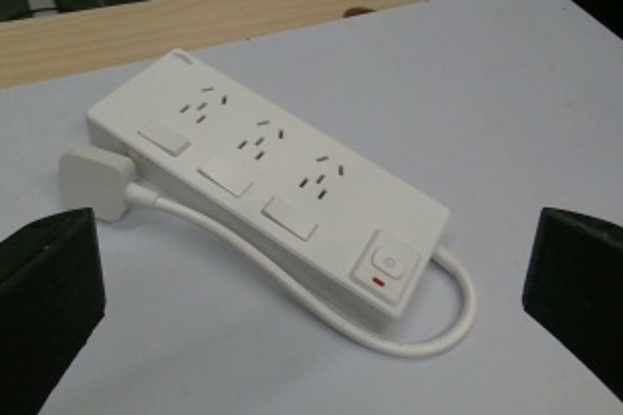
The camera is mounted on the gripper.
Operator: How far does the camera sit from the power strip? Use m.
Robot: 0.242 meters
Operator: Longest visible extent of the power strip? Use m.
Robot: 0.210 meters
